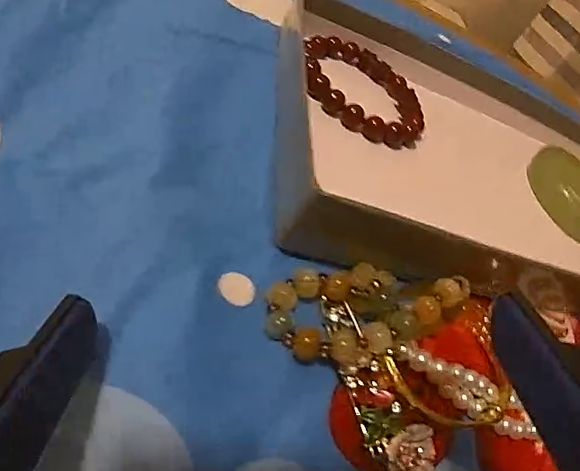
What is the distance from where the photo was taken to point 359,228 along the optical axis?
0.536 feet

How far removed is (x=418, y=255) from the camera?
0.577 feet

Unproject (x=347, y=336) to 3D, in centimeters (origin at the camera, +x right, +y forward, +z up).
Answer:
(1.8, 14.9, -3.2)

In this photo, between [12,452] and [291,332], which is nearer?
[12,452]

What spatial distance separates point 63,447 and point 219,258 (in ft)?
0.264

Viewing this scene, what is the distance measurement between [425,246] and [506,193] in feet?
0.413

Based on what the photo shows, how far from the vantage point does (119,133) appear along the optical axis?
170 millimetres

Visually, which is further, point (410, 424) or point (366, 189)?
point (366, 189)

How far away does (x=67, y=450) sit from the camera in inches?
4.02

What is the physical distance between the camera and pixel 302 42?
0.202 metres

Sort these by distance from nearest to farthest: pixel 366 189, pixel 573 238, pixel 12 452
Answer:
pixel 12 452, pixel 366 189, pixel 573 238

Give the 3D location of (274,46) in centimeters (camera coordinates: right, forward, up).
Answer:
(-0.9, 25.7, 10.7)

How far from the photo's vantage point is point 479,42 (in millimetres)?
439

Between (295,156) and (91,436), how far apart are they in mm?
117

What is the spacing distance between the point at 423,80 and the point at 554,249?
0.140m

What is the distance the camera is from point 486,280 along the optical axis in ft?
0.630

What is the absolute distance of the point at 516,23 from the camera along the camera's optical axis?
1049 millimetres

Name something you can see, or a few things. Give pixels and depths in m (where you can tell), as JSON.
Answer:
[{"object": "pale green jade bangle", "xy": [570, 194]}, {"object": "pearl necklace", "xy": [458, 383]}, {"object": "yellow-green bead bracelet", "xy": [357, 307]}, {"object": "shallow grey tray", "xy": [292, 127]}, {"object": "dark red bead bracelet", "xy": [364, 90]}, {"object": "cloth", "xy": [62, 119], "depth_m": 0.161}]
